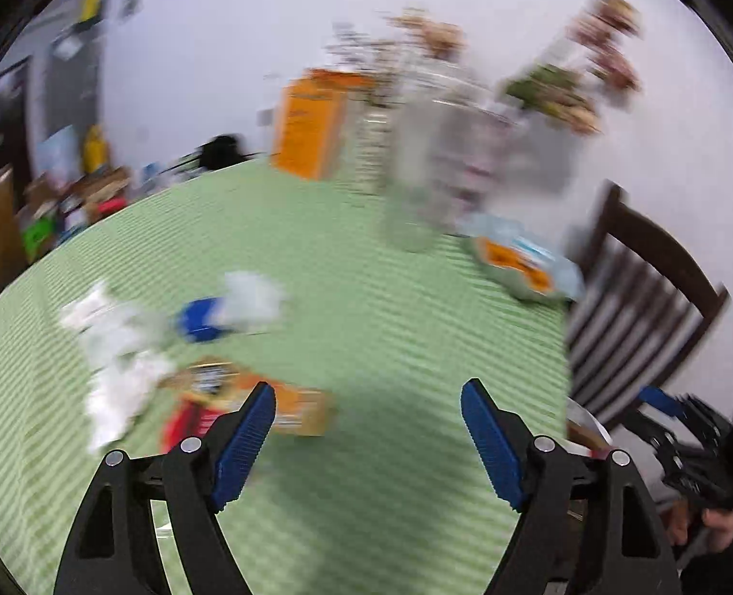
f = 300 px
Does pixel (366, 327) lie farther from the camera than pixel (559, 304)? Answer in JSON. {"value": false}
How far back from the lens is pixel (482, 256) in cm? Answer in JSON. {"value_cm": 39.8}
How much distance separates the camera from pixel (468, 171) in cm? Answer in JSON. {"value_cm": 42.9}
